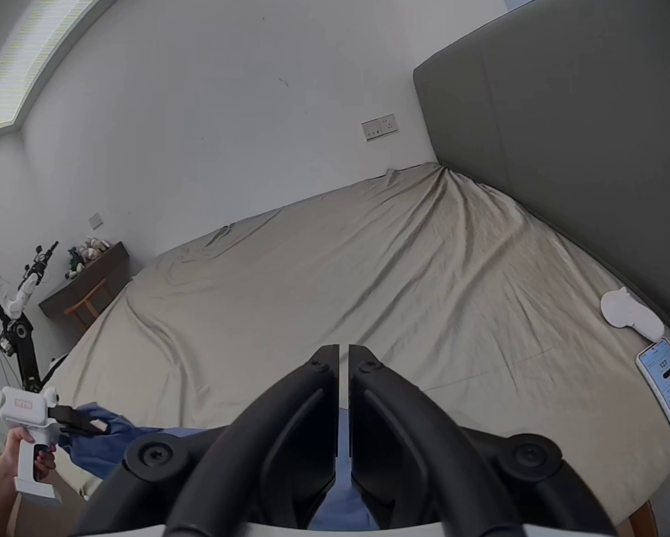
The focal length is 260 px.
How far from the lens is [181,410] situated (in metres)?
0.44

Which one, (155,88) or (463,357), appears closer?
(463,357)

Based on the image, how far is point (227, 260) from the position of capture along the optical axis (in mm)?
1060

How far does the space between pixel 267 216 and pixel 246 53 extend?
92.1cm

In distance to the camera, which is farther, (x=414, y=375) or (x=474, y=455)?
(x=414, y=375)

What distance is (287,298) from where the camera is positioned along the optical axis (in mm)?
664

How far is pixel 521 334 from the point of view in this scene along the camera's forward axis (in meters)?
0.34

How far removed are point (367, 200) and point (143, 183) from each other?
1.47m

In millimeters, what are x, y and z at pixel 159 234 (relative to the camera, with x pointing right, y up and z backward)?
(-1239, 209, -1583)

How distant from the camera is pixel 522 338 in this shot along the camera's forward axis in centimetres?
33.1

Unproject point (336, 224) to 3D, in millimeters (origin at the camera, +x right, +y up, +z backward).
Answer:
(6, 164, -968)

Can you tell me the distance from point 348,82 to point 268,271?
1024mm

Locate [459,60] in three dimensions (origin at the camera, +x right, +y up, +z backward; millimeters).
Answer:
(371, 608, -554)

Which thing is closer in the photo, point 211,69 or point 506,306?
point 506,306

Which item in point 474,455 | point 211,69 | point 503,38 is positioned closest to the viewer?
point 474,455

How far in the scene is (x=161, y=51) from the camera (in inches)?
37.14

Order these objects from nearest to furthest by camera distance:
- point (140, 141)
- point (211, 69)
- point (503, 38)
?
point (503, 38), point (211, 69), point (140, 141)

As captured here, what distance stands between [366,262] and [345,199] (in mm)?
600

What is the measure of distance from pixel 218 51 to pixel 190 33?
0.24 m

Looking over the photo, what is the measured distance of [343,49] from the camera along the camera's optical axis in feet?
3.31

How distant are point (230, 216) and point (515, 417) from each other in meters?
1.61

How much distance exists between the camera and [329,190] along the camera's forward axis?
4.663 ft

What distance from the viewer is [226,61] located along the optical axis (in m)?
1.02
